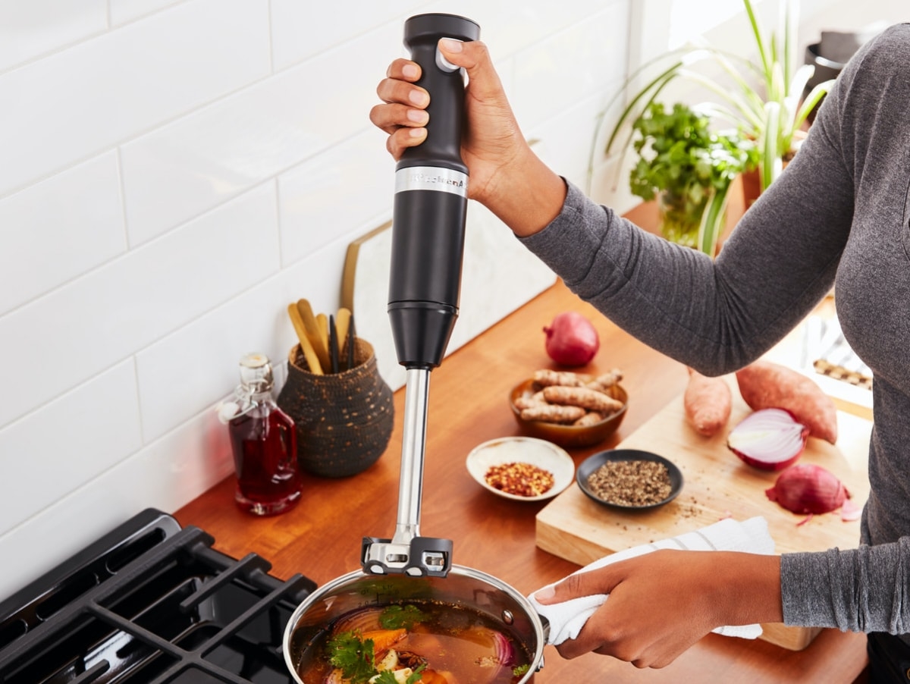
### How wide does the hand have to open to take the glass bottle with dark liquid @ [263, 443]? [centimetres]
About 6.1 cm

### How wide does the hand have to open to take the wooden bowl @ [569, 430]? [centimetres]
About 10.7 cm

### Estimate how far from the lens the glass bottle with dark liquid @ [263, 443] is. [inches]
About 64.8 in

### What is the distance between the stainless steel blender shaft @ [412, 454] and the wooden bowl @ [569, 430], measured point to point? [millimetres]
About 587 mm

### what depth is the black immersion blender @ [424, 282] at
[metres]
About 1.220 m

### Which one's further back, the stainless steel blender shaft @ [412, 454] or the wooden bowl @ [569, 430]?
The wooden bowl

